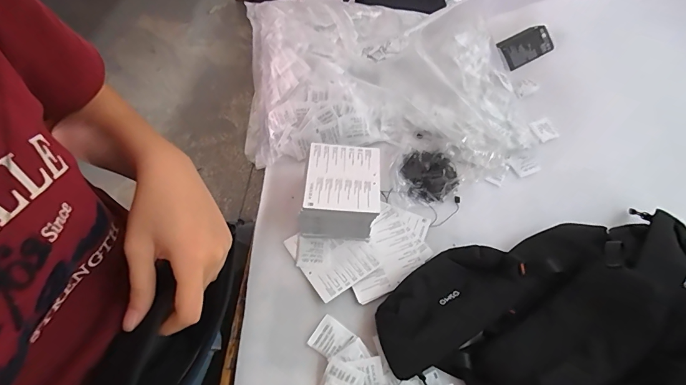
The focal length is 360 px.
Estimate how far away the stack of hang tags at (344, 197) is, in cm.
47.1
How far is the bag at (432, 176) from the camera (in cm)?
52.2
